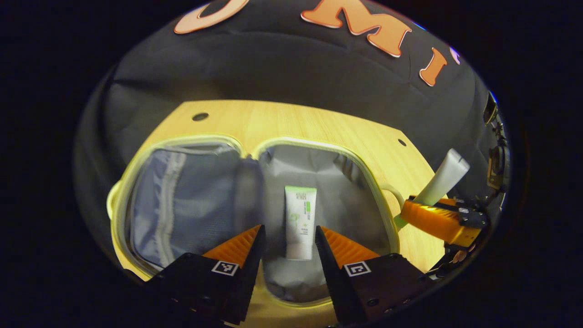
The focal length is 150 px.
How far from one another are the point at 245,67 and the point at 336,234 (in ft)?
1.710

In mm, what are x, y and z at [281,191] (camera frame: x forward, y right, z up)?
(250, -17, -51)

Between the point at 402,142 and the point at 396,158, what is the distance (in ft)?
0.702

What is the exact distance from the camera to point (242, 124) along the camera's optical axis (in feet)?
1.243

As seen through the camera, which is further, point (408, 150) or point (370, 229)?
point (408, 150)

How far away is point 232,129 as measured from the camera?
354 mm

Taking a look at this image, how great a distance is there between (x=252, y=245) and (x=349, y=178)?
24.5 centimetres

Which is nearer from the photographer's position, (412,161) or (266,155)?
(266,155)

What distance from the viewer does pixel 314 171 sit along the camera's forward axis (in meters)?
0.309

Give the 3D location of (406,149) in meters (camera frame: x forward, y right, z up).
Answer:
(0.519, 0.548, 0.086)

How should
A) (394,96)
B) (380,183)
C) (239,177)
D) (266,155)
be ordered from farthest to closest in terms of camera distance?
1. (394,96)
2. (380,183)
3. (266,155)
4. (239,177)

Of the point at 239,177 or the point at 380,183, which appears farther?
the point at 380,183

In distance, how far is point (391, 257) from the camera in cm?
5.9

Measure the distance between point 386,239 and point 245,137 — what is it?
1.258 feet

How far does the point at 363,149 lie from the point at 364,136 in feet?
0.316

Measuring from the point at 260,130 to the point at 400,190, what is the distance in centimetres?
45.1

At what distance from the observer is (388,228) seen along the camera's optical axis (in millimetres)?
168

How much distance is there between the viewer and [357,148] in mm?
419

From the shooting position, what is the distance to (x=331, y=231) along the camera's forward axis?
0.124m

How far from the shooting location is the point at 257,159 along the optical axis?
216 millimetres

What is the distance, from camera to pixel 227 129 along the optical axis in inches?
13.75

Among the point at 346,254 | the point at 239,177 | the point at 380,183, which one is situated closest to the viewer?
the point at 346,254

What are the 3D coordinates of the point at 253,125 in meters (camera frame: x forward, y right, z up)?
(0.385, -0.109, 0.128)
